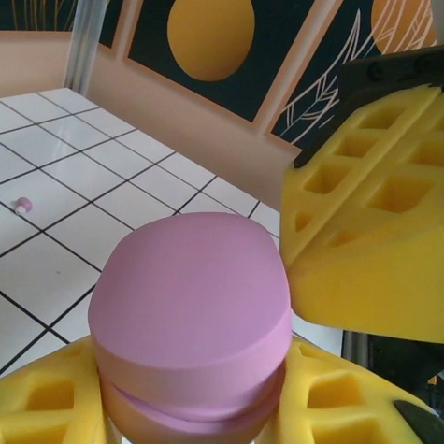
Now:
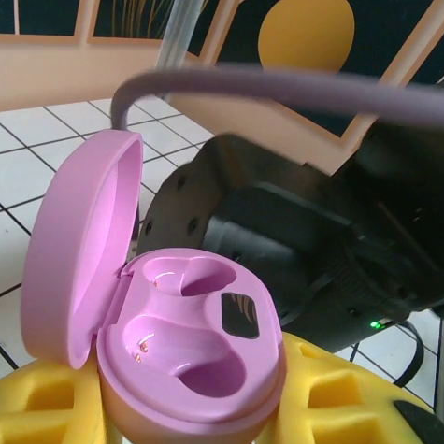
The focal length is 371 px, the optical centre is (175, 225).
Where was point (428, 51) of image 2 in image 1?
[319, 39]
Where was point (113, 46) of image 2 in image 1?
[18, 40]
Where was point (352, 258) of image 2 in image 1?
hidden
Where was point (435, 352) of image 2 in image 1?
hidden
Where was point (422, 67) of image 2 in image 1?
[316, 54]
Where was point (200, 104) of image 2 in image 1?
[117, 96]
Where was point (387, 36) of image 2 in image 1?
[283, 26]
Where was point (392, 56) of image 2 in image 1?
[289, 44]
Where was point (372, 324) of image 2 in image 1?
moved
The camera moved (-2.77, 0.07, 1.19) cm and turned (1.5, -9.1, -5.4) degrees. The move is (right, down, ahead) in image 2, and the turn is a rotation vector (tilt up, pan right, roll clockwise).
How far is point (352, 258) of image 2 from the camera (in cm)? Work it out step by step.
Match in image 1: hidden, so can't triangulate
Depth ≈ 13.4 cm
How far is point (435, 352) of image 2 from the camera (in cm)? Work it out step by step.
Match in image 1: hidden, so can't triangulate
Depth ≈ 49.1 cm
